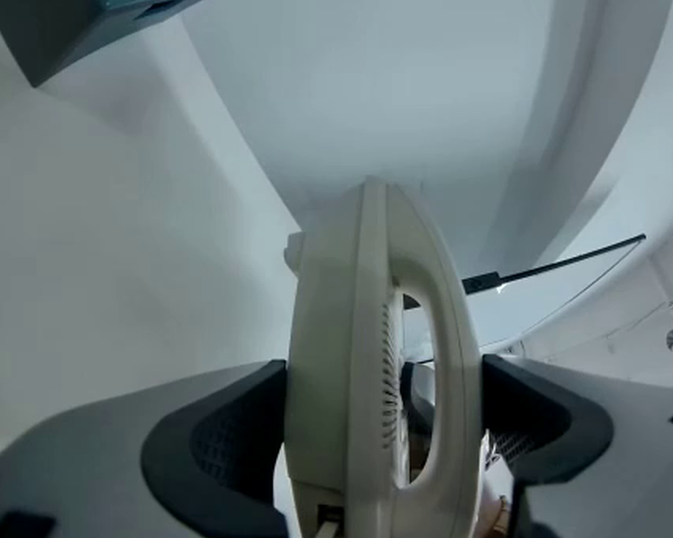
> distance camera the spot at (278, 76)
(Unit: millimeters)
roughly 363 mm
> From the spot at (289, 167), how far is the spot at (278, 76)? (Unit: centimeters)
roughly 20.8 cm
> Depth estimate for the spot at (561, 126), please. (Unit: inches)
roughly 14.3 in
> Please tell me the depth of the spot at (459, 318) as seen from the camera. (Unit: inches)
roughly 2.9 in
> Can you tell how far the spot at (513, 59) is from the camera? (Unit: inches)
roughly 10.8 in
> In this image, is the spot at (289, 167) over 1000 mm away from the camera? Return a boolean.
false
